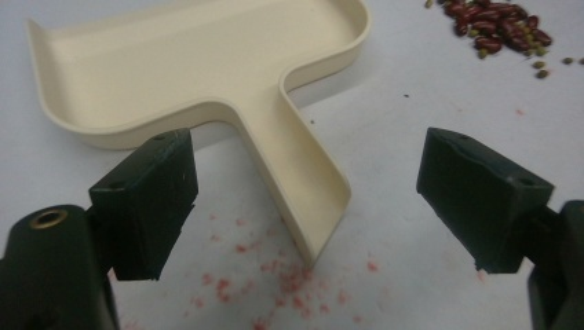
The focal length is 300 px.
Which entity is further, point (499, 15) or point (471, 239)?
point (499, 15)

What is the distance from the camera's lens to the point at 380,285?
0.120 m

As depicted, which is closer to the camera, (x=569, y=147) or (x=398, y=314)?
(x=398, y=314)

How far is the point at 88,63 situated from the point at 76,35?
0.027m

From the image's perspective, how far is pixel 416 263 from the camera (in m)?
0.124

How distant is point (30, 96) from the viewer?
0.155 metres

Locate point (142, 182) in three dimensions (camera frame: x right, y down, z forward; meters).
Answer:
(-0.034, 0.004, 0.069)

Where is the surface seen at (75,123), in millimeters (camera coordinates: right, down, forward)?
(-108, -21, 148)

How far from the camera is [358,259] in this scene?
0.124 meters

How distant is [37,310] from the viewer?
0.047 metres

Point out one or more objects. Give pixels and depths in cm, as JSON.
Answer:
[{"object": "handle", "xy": [302, 186], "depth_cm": 13.8}]

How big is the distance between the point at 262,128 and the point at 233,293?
7.8 cm

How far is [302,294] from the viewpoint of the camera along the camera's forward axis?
11.7cm

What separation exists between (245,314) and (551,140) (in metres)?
0.176

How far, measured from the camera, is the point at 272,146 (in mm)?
147

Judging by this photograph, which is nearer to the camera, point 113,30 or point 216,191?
point 216,191

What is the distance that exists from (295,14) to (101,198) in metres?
0.174

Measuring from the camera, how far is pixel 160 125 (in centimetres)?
13.3
